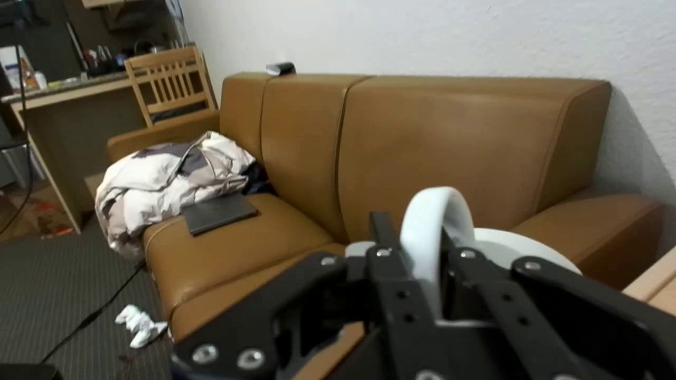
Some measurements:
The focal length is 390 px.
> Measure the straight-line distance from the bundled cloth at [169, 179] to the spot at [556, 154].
The distance from the bundled cloth at [169, 179] to the spot at [556, 154] is 135 cm.
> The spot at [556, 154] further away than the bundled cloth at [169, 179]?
No
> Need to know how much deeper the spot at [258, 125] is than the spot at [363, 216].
Relative to the camera, the spot at [258, 125] is deeper than the spot at [363, 216] by 59 cm.
